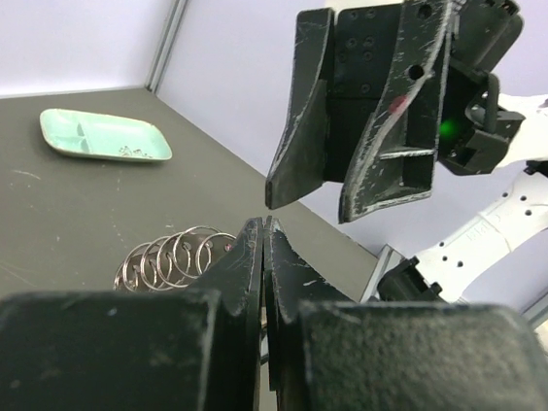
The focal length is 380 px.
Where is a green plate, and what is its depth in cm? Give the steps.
Location: (76, 133)
Endpoints: (42, 129), (168, 144)
Size in the image = √((168 - 42)² + (144 - 129)²) = 127 px
Physical size ≈ 21.8 cm
Distance from the camera = focal length · physical size / size in the image = 380 · 21.8 / 127 = 65.2 cm
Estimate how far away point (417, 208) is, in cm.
80.5
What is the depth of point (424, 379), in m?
0.03
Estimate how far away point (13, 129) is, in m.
0.62
